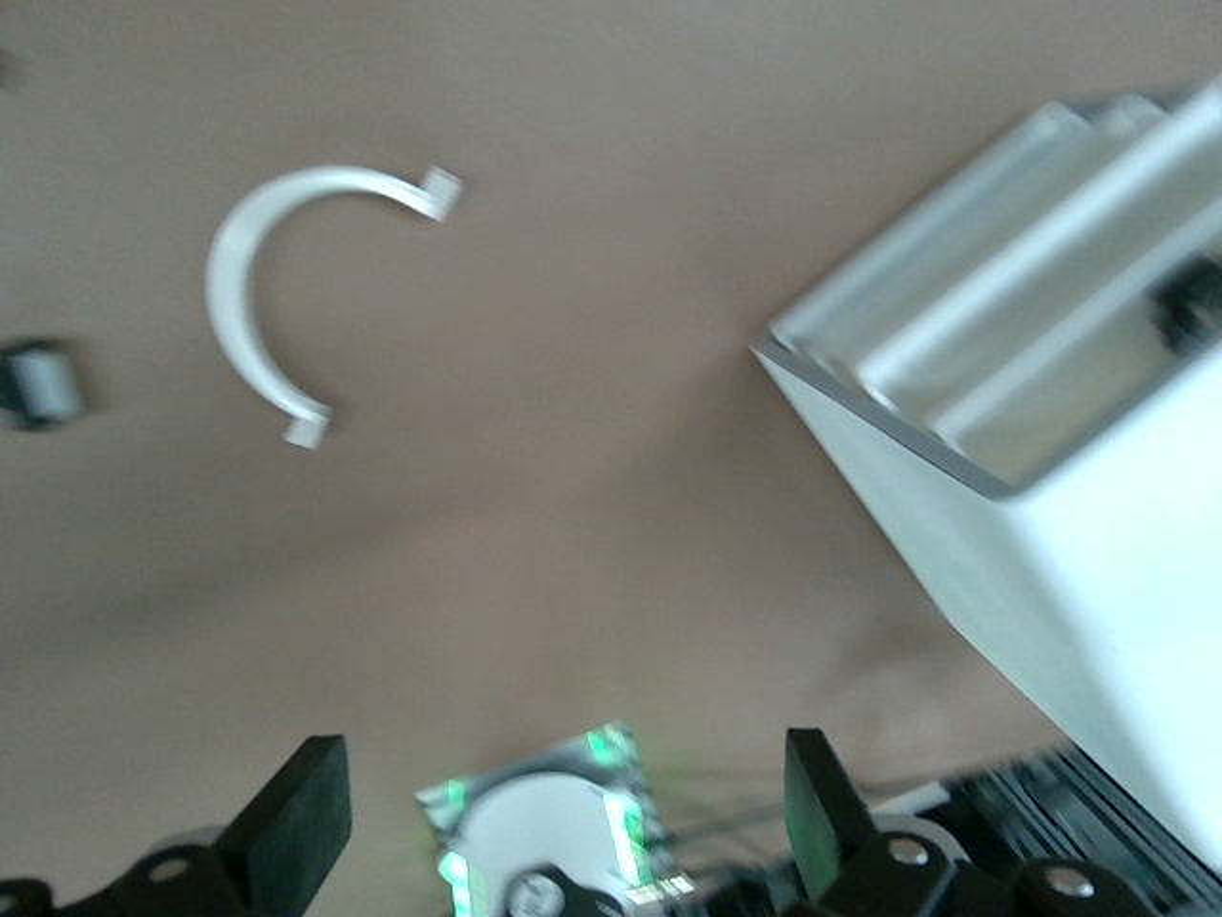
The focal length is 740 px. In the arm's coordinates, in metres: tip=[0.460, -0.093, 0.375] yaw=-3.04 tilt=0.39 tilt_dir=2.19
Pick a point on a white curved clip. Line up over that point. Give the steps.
White curved clip: pixel (256, 214)
Going straight down, the gripper lands at: (486, 335)
Gap right in the image ≈ -0.129 m
Gap up in the image ≈ 0.085 m
Image right, in the arm's axes = (cos(yaw), sin(yaw)) = (cos(-3.04), sin(-3.04)) = (-0.995, -0.101)
Image up, in the arm's axes = (-sin(yaw), cos(yaw)) = (0.101, -0.995)
Move = gap right × image right + gap up × image up = -0.129 × (-0.995, -0.101) + 0.085 × (0.101, -0.995) = (0.137, -0.072) m
New position = tip + move = (0.460, -0.093) + (0.137, -0.072) = (0.597, -0.165) m
Length of the move = √(0.137² + (-0.072)²) = 0.155 m
Lined up already (within 0.02 m)? 0.155 ≥ 0.02, so no
